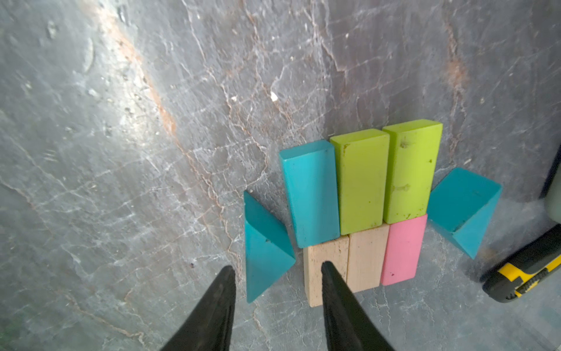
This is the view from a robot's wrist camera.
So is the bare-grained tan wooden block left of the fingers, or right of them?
Easy: right.
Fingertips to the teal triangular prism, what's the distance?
Close to 1.8 cm.
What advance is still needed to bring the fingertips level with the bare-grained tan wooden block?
I'd say 3.9 cm.
